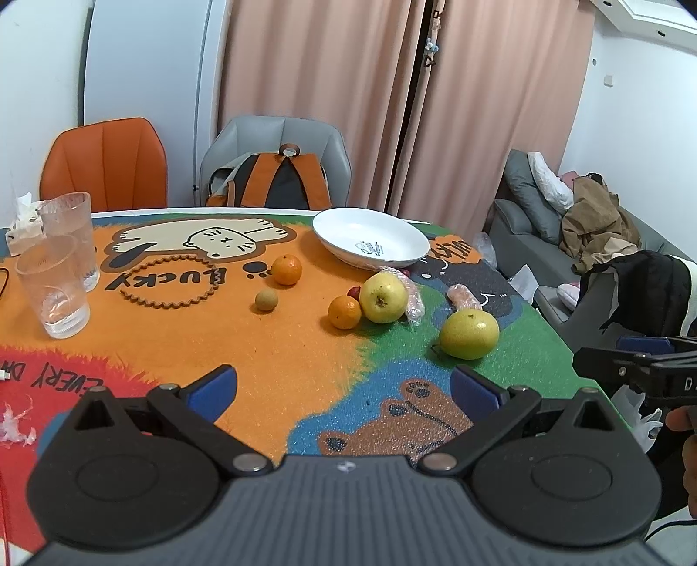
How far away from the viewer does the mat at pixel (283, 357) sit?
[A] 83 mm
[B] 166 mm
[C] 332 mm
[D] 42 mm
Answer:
[C]
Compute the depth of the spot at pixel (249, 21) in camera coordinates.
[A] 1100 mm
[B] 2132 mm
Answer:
[A]
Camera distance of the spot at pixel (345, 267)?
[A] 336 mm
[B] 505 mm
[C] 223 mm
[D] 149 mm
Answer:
[B]
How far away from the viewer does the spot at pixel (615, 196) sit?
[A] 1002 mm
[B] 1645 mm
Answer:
[B]
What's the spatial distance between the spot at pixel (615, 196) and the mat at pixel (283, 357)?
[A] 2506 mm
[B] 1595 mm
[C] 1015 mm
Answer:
[A]
